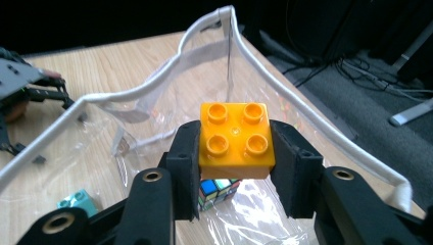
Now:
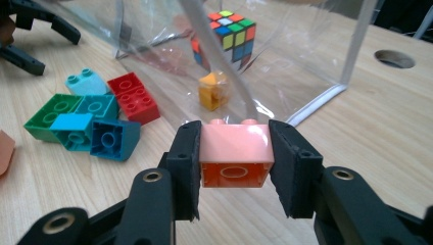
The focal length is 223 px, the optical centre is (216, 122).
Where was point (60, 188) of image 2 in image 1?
out of view
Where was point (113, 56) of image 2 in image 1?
[112, 154]
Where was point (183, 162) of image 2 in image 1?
on the gripper
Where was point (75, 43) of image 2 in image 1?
[80, 119]
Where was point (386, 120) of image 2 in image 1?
out of view
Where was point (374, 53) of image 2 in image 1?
hidden
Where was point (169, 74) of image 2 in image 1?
hidden
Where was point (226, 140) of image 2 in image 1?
moved
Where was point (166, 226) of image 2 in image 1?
on the gripper
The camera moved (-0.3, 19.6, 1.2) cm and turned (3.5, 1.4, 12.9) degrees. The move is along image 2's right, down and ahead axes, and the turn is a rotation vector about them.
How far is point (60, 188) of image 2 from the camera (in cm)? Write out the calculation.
Match in image 1: out of view, so can't triangulate
Depth by eye ≈ 18.3 cm
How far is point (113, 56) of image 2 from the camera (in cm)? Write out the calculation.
Match in image 1: (112, 154)
Lens distortion: small
With the camera's turn undone = (112, 154) rotated by (-3.5, -1.4, -12.9) degrees = (115, 192)
Shift in y = 192 − 56 = 136 px
Pixels from centre = 192 − 122 = 70 px
Depth = (focal length × move down − pixels from centre × move ahead) ÷ shift = (223 × 19.6 − 70 × 1.2) ÷ 136 = (4370.8 − 84) ÷ 136 = 4286.8 ÷ 136 = 31.5 cm
